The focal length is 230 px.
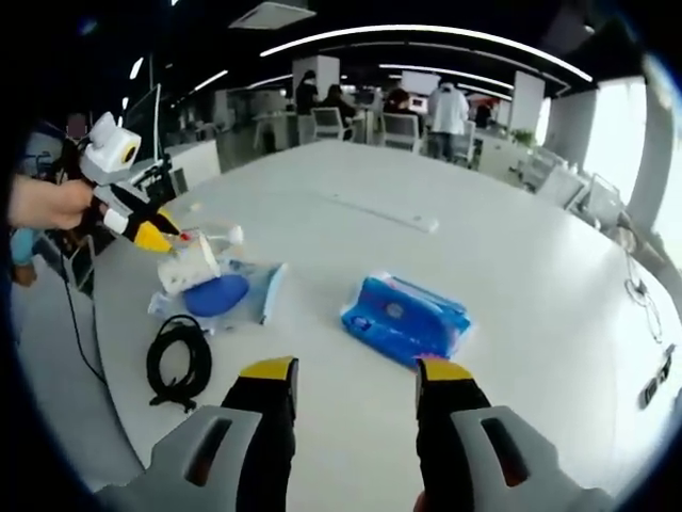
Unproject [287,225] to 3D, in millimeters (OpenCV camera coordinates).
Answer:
(-127, -67, 417)

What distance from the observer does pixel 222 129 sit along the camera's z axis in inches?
133.94

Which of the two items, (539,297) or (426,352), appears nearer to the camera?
(426,352)

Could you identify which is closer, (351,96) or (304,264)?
(304,264)

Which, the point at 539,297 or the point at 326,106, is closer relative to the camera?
the point at 539,297

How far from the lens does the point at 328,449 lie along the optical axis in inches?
5.80

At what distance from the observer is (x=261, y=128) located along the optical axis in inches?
149.81

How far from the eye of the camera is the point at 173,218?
460 mm

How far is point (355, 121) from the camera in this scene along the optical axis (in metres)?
3.166

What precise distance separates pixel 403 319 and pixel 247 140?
491.2 cm

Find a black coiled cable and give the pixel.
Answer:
(178, 361)

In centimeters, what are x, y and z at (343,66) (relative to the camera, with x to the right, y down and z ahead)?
(-16.9, -342.8, 289.5)

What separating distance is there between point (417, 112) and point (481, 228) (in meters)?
2.385

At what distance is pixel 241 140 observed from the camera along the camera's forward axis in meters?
3.711

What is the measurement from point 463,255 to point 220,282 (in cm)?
39.4

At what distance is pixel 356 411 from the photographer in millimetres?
179

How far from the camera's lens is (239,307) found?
0.262 metres

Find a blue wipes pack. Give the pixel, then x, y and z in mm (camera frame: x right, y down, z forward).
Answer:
(406, 317), at (60, 64, 246)

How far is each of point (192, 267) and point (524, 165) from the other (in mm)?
3276
